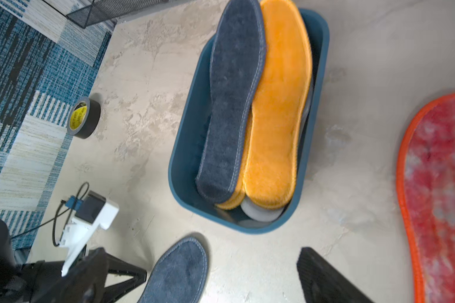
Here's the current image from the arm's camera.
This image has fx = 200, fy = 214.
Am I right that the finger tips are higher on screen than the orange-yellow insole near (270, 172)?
No
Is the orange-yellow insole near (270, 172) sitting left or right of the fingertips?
Right
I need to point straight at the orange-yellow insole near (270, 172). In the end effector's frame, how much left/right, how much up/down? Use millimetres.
79 mm to the right and 43 mm down
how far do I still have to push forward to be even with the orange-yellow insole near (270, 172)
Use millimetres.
140 mm
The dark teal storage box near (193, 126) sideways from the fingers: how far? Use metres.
0.016 m to the left
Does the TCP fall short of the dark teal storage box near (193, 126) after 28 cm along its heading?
No
